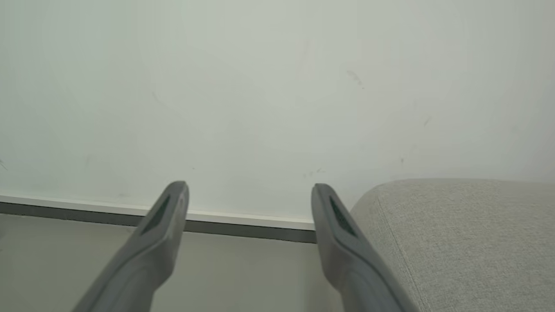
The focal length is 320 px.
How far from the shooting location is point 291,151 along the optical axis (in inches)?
28.10

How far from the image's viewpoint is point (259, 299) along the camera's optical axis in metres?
0.646

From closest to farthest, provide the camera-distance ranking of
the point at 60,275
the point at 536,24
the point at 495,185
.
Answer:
the point at 495,185, the point at 536,24, the point at 60,275

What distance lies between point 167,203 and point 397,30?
0.615 m

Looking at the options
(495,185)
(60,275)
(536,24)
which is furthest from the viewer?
(60,275)

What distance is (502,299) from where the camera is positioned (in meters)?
0.266

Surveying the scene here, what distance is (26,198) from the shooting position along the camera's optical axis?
0.813 metres

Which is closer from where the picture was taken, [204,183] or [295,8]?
[295,8]

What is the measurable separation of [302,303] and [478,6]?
25.39 inches

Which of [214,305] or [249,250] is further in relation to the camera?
[249,250]

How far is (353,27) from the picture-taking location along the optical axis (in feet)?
1.975

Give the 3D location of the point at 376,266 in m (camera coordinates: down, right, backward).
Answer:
(0.026, 0.023, -0.075)

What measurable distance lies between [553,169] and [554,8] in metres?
0.329

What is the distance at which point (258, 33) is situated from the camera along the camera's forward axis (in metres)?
0.616

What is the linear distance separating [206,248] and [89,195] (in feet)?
1.149

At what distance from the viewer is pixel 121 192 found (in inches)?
31.22

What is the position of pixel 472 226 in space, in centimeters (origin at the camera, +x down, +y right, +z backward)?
(7.7, 21.2, -35.1)

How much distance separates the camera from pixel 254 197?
77.2cm

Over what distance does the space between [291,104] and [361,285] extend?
613 millimetres

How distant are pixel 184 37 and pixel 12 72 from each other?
42.7 centimetres

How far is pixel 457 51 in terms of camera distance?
60.7 centimetres

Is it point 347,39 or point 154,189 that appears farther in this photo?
point 154,189

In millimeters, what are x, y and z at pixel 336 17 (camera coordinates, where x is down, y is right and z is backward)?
(-254, 107, -595)
